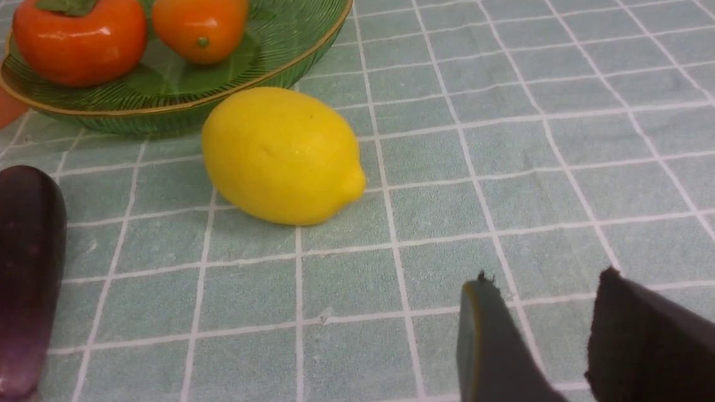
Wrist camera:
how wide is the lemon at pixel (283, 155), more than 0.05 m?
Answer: yes
